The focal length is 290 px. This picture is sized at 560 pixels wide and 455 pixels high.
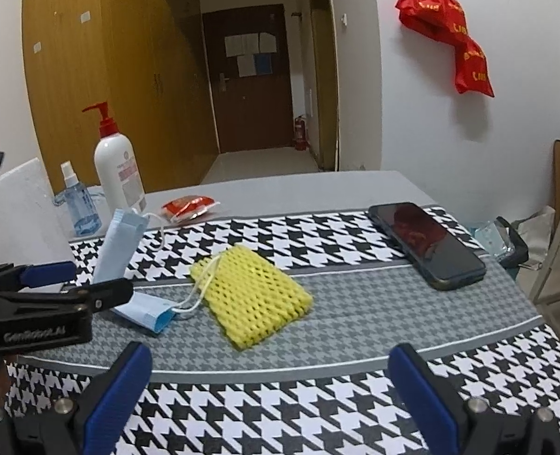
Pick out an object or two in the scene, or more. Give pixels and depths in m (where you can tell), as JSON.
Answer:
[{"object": "red bag", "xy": [451, 38]}, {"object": "dark phone", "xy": [426, 247], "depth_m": 0.278}]

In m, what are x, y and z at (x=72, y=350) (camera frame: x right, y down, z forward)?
(-0.192, 0.107, 0.193)

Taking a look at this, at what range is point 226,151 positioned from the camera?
12.641ft

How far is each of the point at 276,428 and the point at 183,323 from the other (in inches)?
4.86

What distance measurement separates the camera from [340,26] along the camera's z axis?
148.1 cm

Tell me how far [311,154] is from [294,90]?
37.20 inches

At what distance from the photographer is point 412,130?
3.893 ft

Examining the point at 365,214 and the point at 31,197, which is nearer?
the point at 31,197

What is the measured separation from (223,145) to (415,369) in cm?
397.6

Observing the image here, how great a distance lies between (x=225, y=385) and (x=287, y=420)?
0.050 meters

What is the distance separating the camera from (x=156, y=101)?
1729 millimetres

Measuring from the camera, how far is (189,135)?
249.7 centimetres

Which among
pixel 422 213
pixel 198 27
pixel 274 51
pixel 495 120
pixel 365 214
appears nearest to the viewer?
pixel 422 213

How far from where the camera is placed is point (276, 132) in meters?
3.749

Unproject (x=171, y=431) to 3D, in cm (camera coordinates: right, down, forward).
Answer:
(-6.9, 12.8, 13.7)

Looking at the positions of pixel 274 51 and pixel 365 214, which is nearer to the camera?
pixel 365 214

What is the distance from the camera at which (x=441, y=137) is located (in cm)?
119.4

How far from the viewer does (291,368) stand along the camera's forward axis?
18.2cm
